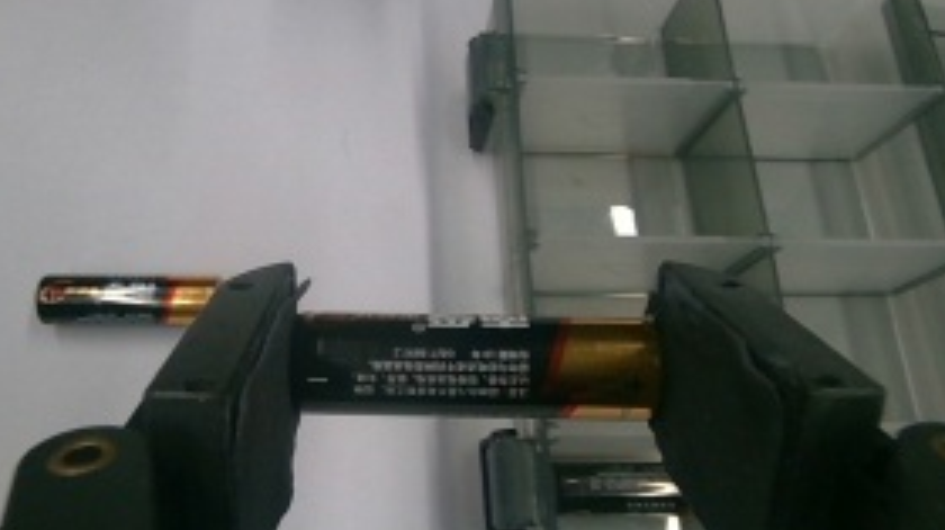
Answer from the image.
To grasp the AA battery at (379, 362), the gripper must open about 11 mm.
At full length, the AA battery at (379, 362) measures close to 42 mm.
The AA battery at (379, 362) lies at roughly 83 mm from the camera.
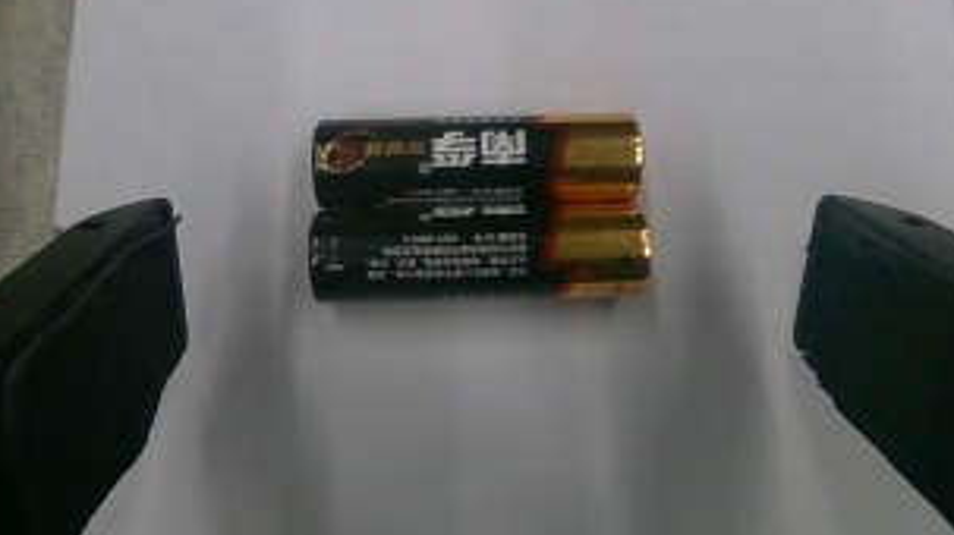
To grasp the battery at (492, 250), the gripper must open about 13 mm.
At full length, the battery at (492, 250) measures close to 49 mm.
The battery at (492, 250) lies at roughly 98 mm from the camera.
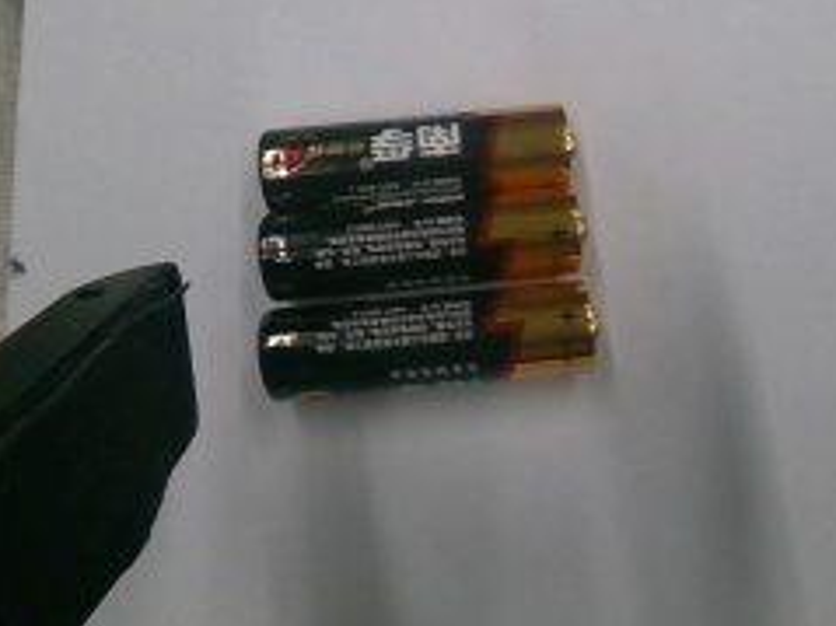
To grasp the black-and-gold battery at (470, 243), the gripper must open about 12 mm.
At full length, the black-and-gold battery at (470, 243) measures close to 49 mm.
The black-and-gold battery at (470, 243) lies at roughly 114 mm from the camera.
